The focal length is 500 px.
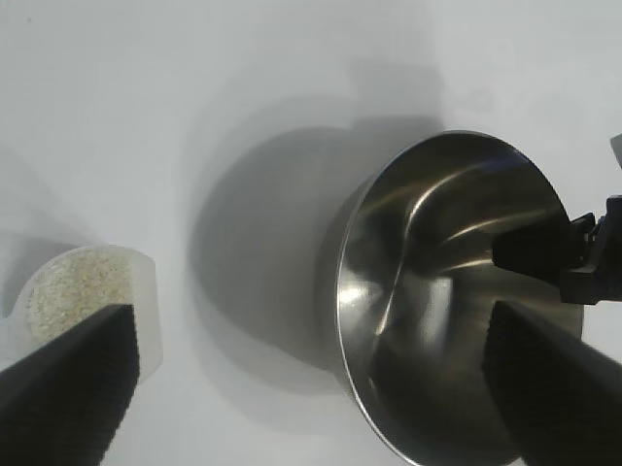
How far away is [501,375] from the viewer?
116 millimetres

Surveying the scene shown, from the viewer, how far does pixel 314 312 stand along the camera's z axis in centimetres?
38.2

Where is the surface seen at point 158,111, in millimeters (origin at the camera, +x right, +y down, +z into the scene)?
(-105, -72, 333)

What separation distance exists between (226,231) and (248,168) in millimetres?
48

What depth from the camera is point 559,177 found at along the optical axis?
511 mm

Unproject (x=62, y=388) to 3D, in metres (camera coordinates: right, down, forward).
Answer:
(-0.045, 0.030, 0.090)

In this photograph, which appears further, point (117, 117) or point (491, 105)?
point (491, 105)

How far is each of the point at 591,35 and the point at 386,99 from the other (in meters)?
0.302

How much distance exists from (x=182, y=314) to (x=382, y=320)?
14.4cm

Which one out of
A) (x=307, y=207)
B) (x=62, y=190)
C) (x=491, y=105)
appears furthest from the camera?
(x=491, y=105)

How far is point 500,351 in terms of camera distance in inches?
4.56

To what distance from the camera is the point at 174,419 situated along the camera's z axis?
0.326 meters

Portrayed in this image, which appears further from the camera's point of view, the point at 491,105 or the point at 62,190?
the point at 491,105

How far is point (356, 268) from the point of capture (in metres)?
0.368

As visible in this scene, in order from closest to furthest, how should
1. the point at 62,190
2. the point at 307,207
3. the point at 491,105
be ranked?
1. the point at 62,190
2. the point at 307,207
3. the point at 491,105

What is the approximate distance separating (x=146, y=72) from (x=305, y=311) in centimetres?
20.0

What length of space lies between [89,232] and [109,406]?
0.224 meters

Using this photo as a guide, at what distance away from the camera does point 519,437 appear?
10.9cm

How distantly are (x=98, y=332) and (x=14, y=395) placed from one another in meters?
0.024

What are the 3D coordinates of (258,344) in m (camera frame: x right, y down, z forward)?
(-0.042, 0.088, 0.356)

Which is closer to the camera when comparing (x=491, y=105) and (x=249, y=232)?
(x=249, y=232)

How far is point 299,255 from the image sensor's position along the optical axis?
1.231ft

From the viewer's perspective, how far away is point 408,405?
33.3cm
